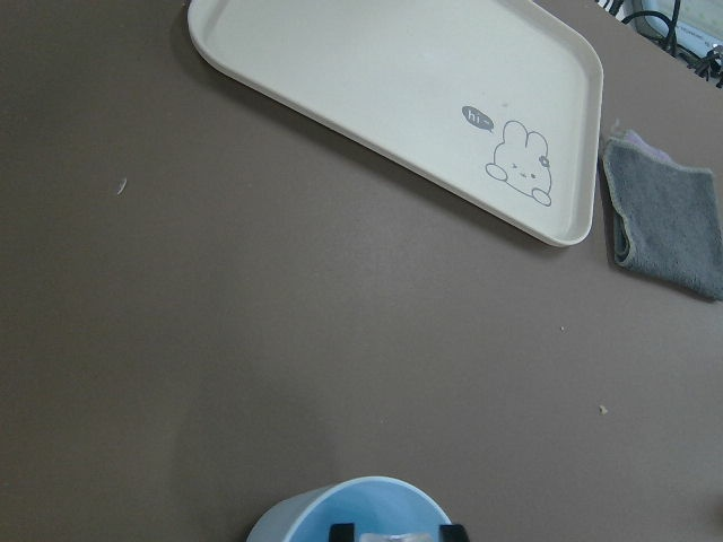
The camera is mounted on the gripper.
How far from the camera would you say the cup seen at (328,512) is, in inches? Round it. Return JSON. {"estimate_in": 8}
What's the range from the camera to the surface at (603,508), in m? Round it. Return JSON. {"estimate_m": 0.32}
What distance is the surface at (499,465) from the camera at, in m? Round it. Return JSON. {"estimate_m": 0.31}
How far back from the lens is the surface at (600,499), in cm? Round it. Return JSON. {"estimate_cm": 33}
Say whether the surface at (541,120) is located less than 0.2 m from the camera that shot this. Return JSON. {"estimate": false}
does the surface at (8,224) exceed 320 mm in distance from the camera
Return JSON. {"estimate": false}
